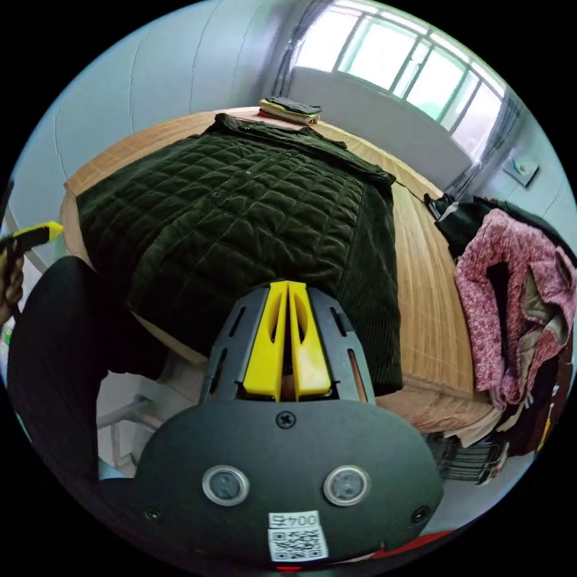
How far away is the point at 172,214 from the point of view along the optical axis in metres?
0.144

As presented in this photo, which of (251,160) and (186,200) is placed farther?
(251,160)

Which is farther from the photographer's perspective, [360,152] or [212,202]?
[360,152]

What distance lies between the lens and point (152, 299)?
0.370 ft

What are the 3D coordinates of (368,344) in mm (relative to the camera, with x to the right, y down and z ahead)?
(66, 43, 132)

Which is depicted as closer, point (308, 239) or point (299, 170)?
point (308, 239)

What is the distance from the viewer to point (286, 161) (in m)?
0.262

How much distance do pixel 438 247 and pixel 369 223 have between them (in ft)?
0.878

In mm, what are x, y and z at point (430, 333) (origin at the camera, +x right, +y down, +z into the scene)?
(189, 53, 178)

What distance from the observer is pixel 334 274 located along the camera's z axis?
163 mm

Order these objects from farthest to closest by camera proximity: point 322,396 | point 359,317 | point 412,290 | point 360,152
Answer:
point 360,152, point 412,290, point 359,317, point 322,396

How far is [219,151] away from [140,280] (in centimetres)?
28.7

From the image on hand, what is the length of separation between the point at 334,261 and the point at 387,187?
312 millimetres

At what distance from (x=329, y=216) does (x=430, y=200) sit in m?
0.569

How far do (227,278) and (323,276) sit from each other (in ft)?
0.286

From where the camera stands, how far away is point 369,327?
142 mm

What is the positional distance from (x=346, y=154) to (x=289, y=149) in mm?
177

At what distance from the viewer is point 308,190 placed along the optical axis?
0.745 ft

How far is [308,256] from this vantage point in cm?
16.5

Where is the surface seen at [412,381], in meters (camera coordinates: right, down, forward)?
(0.137, 0.098, 0.144)

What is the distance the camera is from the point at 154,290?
0.374 feet

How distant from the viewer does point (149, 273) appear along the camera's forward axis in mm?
115

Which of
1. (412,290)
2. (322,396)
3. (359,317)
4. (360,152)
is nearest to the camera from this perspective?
(322,396)
